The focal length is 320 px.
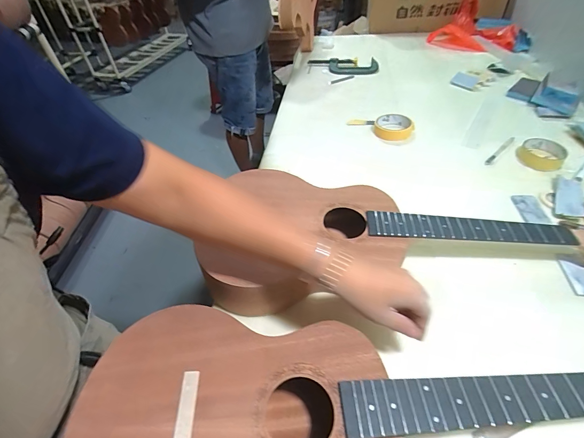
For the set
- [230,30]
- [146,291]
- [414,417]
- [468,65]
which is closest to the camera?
[414,417]

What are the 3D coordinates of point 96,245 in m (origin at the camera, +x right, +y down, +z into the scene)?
(-0.436, 0.060, 0.718)

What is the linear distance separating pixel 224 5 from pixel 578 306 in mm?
1287

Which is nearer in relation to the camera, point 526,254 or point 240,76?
point 526,254

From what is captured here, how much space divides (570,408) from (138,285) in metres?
0.745

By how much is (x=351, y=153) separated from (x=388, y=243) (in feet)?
1.464

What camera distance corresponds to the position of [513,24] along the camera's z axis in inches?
40.91

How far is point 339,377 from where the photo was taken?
12.54 inches

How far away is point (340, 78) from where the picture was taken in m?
1.036

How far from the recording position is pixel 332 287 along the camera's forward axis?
0.320 m

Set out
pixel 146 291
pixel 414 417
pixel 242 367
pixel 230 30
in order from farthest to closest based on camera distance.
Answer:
pixel 230 30 > pixel 146 291 > pixel 242 367 > pixel 414 417

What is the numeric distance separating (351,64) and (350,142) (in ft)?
1.319

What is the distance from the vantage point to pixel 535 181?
609 mm

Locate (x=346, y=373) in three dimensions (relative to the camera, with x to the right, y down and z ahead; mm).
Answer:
(55, 155, 321)

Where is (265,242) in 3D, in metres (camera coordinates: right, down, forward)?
(-0.027, 0.024, 0.330)

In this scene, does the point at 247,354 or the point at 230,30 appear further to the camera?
the point at 230,30

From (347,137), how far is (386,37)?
2.231 ft

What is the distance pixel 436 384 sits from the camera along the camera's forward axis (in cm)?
31.0

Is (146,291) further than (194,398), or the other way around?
(146,291)

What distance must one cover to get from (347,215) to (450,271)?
0.184m

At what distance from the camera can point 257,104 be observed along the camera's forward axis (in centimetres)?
156.4

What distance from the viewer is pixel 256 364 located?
12.87 inches

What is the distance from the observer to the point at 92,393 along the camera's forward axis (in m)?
0.310
